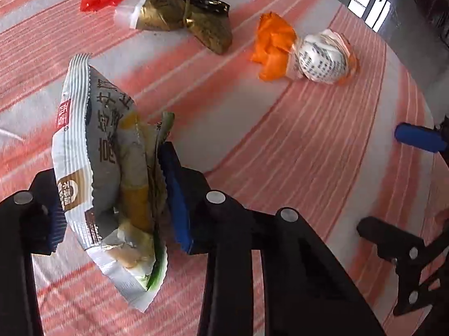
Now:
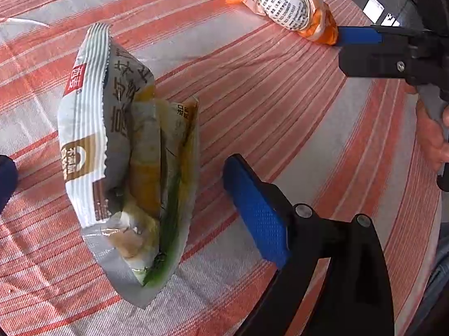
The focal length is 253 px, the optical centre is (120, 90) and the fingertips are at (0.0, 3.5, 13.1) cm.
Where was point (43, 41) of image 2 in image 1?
[20, 164]
